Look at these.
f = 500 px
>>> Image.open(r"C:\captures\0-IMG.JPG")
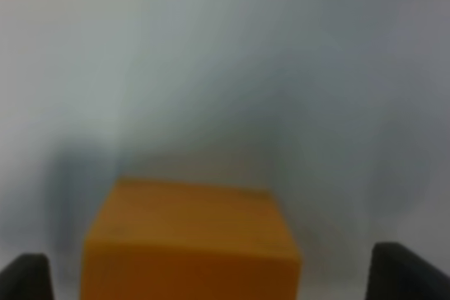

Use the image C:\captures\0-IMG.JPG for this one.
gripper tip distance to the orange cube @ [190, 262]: 0.030 m
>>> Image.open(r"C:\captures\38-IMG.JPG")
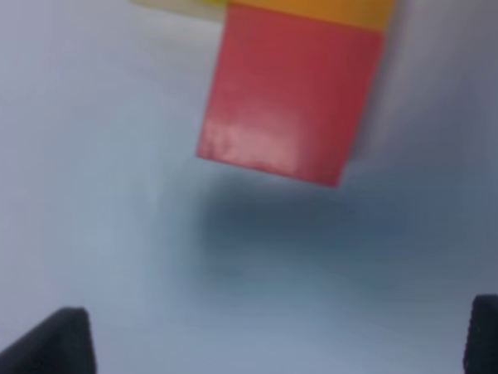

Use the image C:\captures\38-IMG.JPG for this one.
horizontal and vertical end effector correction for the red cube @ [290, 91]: 0.007 m to the right; 0.049 m up
